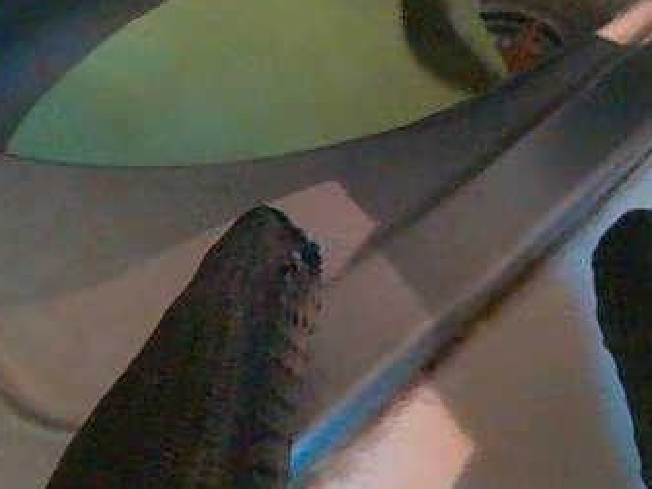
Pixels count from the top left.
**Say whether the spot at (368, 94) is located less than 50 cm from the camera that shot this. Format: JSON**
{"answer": true}

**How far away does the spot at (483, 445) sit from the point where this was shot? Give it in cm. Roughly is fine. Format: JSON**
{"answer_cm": 11}

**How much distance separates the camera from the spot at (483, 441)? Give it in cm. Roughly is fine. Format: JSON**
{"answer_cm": 11}

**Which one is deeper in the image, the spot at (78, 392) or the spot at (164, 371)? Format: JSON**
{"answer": "spot at (78, 392)"}

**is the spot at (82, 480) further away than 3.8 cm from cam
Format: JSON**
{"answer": true}

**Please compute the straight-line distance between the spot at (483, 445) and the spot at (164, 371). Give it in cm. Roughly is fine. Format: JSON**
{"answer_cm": 5}

